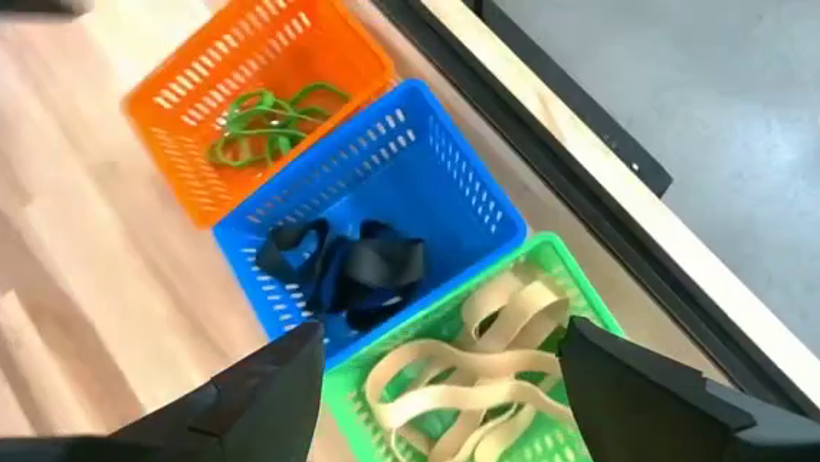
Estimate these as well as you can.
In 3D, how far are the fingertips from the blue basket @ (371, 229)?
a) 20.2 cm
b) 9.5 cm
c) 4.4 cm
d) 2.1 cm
a
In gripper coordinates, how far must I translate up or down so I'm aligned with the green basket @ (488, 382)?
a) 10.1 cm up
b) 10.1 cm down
b
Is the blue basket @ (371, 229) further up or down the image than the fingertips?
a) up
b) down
a
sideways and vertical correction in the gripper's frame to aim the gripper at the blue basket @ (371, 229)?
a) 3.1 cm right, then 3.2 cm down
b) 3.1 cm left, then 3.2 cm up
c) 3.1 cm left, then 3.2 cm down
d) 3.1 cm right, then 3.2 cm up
c
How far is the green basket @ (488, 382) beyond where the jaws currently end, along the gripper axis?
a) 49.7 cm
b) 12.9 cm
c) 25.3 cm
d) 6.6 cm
b
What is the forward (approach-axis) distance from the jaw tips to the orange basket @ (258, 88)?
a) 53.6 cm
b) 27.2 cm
b
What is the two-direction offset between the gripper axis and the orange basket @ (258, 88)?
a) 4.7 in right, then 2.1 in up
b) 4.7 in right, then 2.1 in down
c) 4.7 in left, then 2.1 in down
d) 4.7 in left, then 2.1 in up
d
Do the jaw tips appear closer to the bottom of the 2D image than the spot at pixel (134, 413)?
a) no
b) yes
a
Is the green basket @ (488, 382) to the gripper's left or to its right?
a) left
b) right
b
